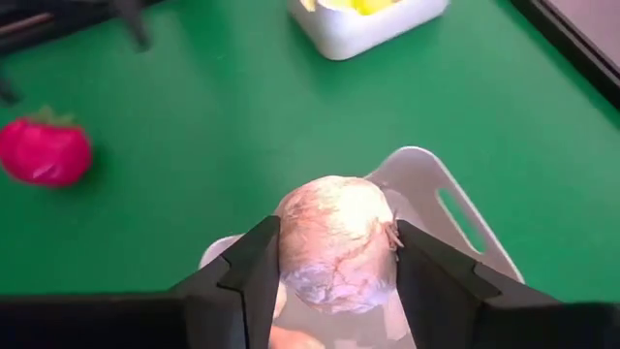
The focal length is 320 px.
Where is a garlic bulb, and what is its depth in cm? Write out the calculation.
Location: (339, 233)
Endpoints: (334, 175), (343, 311)
Apparent span = √((343 - 334)² + (311 - 175)²) = 136 px
Actual span ≈ 4.2 cm
Distance = focal length × actual span / apparent span = 320 × 4.2 / 136 = 9.9 cm
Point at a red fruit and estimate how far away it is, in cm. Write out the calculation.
Location: (46, 151)
Endpoints: (40, 184), (49, 124)
Apparent span = √((49 - 40)² + (184 - 124)²) = 61 px
Actual span ≈ 5.5 cm
Distance = focal length × actual span / apparent span = 320 × 5.5 / 61 = 28.9 cm
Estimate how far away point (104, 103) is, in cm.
35.6
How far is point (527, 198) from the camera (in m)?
0.313
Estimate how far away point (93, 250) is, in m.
0.299
